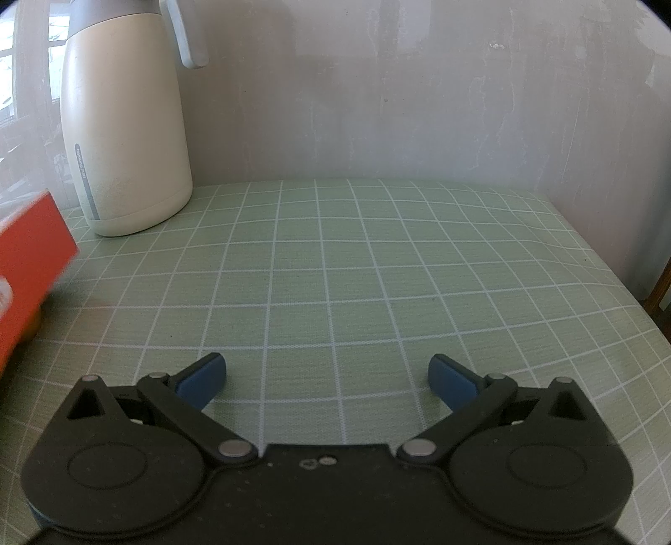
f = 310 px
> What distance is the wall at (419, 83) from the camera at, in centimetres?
29.1 centimetres
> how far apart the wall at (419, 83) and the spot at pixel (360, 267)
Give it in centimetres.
24.3 centimetres
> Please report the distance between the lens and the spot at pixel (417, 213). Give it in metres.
0.282 metres
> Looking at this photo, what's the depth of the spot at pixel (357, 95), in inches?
11.9 inches
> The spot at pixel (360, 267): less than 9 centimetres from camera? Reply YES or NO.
NO
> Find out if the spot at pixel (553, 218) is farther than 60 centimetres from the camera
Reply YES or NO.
NO
